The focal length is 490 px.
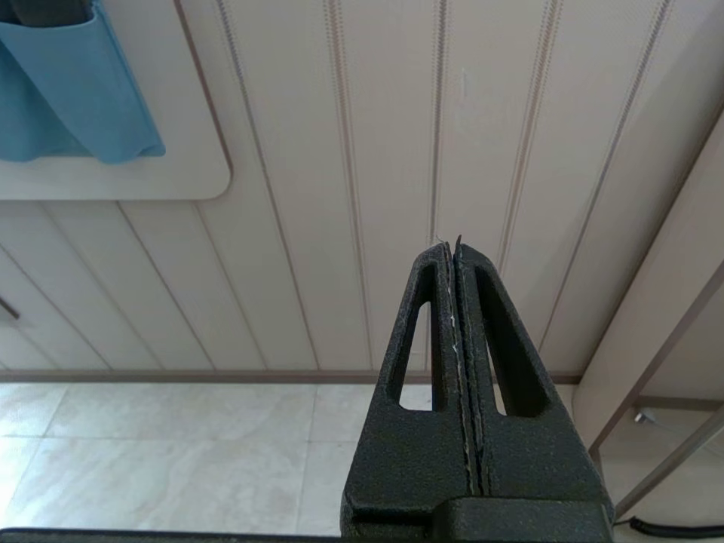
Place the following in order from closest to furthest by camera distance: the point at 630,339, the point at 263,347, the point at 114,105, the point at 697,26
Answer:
1. the point at 697,26
2. the point at 114,105
3. the point at 630,339
4. the point at 263,347

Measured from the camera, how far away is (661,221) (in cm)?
74.0

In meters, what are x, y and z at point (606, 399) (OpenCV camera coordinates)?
(0.465, 0.243, 0.906)

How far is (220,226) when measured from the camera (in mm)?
827

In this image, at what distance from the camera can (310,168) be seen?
0.726 meters

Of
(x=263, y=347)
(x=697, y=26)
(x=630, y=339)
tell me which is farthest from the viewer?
(x=263, y=347)

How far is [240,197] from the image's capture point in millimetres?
778

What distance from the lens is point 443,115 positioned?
2.106ft

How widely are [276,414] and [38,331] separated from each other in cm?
52.1

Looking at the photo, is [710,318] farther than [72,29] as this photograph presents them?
Yes

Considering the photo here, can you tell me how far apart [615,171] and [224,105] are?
53.9 cm

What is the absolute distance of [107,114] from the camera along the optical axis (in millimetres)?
630

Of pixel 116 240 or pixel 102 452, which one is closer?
pixel 116 240

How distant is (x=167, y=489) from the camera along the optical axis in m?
1.052

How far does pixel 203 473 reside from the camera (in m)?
1.063

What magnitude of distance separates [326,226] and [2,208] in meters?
0.501

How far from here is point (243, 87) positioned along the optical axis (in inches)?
25.13

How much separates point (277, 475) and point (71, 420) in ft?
1.664

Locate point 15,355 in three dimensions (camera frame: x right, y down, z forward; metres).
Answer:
(-0.770, 0.189, 1.190)

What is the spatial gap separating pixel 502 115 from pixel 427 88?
0.105 meters

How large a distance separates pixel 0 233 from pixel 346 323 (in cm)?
60.0

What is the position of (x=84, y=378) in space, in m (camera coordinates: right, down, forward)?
(-0.653, 0.254, 1.245)

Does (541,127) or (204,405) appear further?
(204,405)
